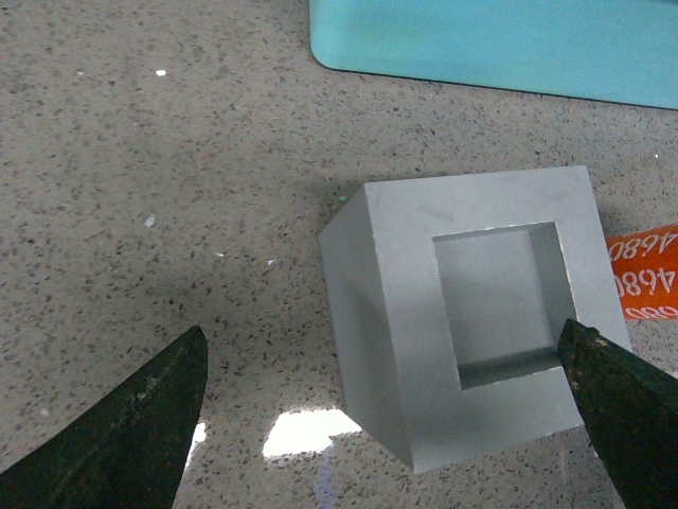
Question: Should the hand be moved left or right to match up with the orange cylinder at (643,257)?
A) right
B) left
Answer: A

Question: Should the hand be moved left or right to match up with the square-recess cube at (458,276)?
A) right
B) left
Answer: A

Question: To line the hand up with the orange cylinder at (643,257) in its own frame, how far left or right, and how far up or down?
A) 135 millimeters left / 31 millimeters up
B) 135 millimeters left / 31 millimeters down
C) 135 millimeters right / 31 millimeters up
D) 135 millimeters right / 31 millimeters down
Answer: D

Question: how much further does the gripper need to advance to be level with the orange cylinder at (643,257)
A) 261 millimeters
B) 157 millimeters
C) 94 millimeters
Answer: C

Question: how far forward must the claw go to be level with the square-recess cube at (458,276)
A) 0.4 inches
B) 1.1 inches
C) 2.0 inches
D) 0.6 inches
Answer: C

